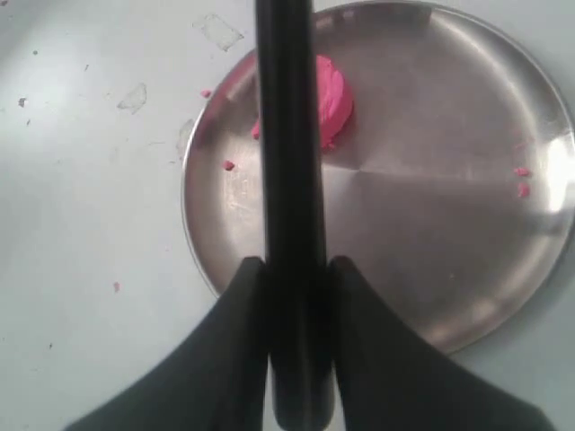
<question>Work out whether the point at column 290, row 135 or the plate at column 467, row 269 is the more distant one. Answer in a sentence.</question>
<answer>Of the point at column 290, row 135 and the plate at column 467, row 269, the one sitting further away is the plate.</answer>
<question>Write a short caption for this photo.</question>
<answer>Gripper holding a black object over a metal plate</answer>
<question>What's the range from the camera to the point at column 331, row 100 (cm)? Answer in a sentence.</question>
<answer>The distance from the camera to the point at column 331, row 100 is 32.2 cm.</answer>
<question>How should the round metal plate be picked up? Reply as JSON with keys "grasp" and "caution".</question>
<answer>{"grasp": "pinch the rim", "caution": "keep it level so nothing on it slides off"}</answer>
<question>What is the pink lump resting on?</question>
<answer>the metal plate</answer>
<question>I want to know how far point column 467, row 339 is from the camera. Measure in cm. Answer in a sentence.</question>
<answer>From the lens, point column 467, row 339 is about 26.1 cm away.</answer>
